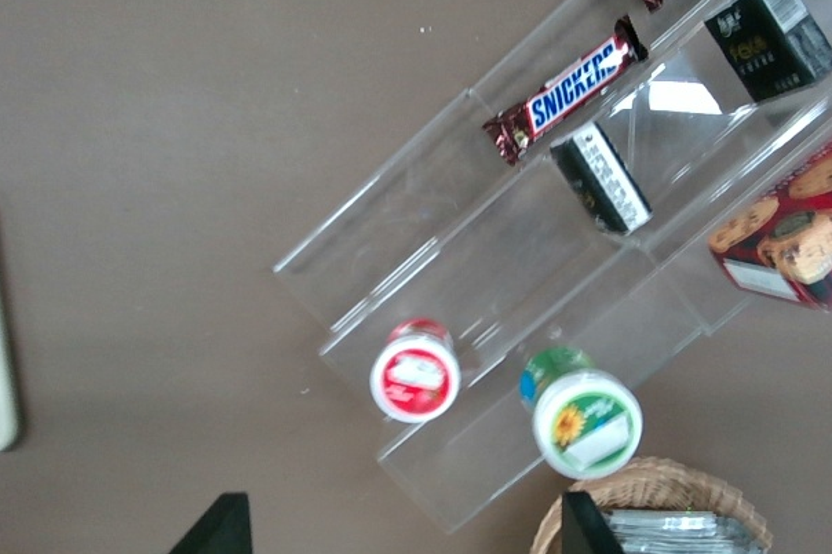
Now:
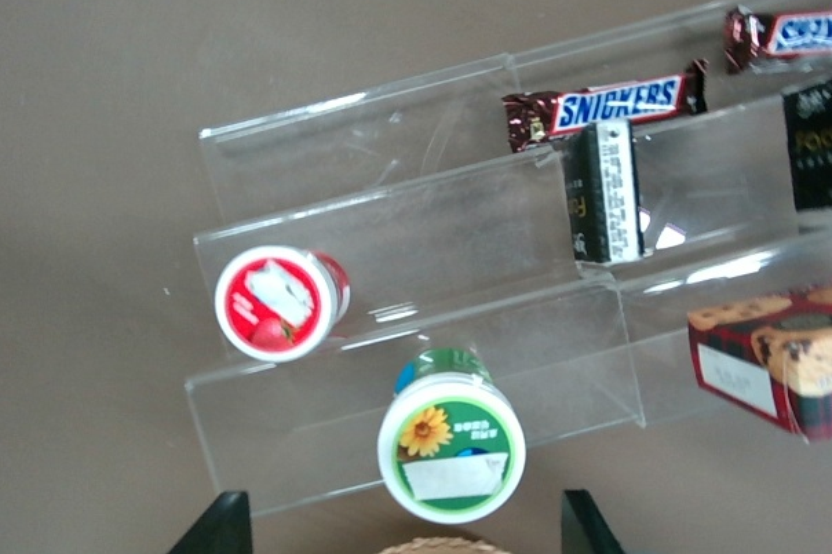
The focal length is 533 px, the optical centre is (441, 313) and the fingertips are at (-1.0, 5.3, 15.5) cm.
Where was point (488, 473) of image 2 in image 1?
[619, 433]
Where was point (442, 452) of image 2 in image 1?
[583, 434]
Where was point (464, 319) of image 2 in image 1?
[545, 323]
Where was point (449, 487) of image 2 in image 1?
[598, 452]
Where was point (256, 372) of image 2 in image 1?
[423, 428]
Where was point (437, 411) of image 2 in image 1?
[567, 410]
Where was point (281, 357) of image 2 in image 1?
[438, 412]
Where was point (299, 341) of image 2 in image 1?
[444, 397]
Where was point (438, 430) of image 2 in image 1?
[574, 422]
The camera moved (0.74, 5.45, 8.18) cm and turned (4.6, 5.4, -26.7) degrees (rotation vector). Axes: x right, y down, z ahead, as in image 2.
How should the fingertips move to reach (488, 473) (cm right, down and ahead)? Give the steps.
Match in image 1: (619, 433)
Lens distortion: small
Without the rotation = (619, 433) rotated by (-4.6, -5.4, 26.7) degrees = (488, 531)
Disparity in y = 531 - 473 = 58 px
Pixels from centre = 531 - 313 = 218 px
Depth = (focal length × move down - pixels from centre × move ahead) / disparity = (533 × 5.45 - 218 × 8.18) / 58 = (2904.85 - 1783.24) / 58 = 1121.61 / 58 = 19.3 cm
Right of the camera = (x - centre x) × depth / focal length = (488 - 441) × 19.3 / 533 = 1.7 cm
Down from the camera = (y - centre y) × depth / focal length = (473 - 313) × 19.3 / 533 = 5.8 cm
From the fingertips = (right, down, depth) - fingertips = (1.7, 5.8, 19.3) - (-1.0, 5.3, 15.5) = (2.7, 0.5, 3.8) cm
Is that point where the fingertips would close? no
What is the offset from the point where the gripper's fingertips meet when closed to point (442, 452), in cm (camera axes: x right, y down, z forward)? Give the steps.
Match in image 1: (583, 434)
Lens distortion: small
Without the rotation = (583, 434) rotated by (-4.6, -5.4, 26.7) degrees = (456, 517)
Disparity in y = 517 - 452 = 65 px
Pixels from centre = 517 - 313 = 204 px
Depth = (focal length × move down - pixels from centre × move ahead) / disparity = (533 × 5.45 - 204 × 8.18) / 65 = (2904.85 - 1668.72) / 65 = 1236.13 / 65 = 19.0 cm
Right of the camera = (x - centre x) × depth / focal length = (442 - 441) × 19.0 / 533 = 0.0 cm
Down from the camera = (y - centre y) × depth / focal length = (452 - 313) × 19.0 / 533 = 5.0 cm
From the fingertips = (right, down, depth) - fingertips = (0.0, 5.0, 19.0) - (-1.0, 5.3, 15.5) = (1.0, -0.3, 3.5) cm
Is that point where the fingertips would close? no
